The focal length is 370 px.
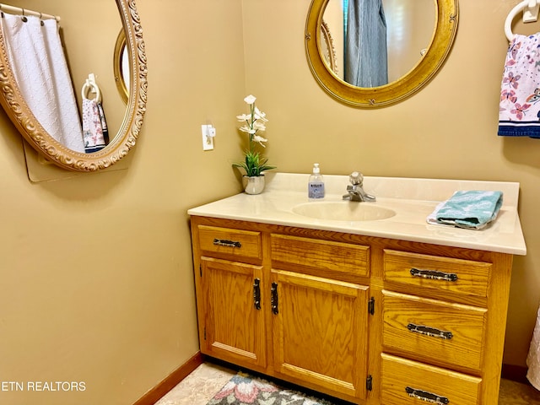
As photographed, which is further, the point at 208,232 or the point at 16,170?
the point at 208,232

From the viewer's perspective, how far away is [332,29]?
182 centimetres

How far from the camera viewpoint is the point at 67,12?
1.20 meters

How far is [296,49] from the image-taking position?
1923 mm

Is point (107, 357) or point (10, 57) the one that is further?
point (107, 357)

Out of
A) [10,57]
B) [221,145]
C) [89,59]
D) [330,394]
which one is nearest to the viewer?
[10,57]

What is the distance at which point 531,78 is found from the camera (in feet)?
4.54

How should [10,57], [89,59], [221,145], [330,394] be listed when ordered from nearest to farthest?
[10,57], [89,59], [330,394], [221,145]

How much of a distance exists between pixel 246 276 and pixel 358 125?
2.98 feet

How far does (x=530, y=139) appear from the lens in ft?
4.90

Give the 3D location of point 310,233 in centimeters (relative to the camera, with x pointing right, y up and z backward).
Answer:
(16, -12, -144)

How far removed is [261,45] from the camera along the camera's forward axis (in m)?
2.02

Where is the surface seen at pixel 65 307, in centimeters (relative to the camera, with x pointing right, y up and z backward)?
(-70, -36, -126)

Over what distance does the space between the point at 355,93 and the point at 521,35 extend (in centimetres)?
67

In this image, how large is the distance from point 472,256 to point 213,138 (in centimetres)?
127

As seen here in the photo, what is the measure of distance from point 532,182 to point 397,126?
1.94ft

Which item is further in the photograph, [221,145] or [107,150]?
[221,145]

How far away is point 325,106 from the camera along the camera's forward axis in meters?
1.90

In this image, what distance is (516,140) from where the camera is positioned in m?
1.52

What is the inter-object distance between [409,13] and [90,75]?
133cm

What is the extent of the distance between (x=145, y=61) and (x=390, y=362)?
1486 millimetres

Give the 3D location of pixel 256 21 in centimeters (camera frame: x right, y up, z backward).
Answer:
(-7, 98, -201)

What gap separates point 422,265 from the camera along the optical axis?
1.24 meters
